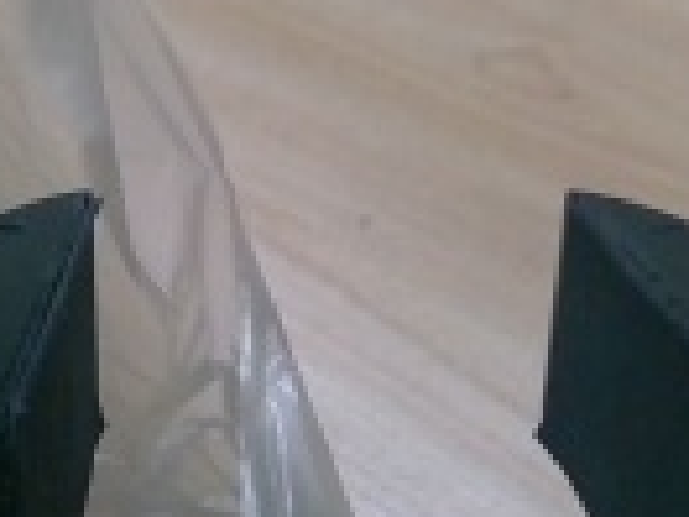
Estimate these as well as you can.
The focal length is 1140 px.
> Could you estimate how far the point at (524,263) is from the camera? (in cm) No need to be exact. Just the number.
22
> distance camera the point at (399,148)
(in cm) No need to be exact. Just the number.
23
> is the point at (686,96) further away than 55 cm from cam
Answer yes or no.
No.
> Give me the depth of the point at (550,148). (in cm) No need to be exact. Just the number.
23
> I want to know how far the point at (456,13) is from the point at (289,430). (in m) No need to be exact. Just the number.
0.10
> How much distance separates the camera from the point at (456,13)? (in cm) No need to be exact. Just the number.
25
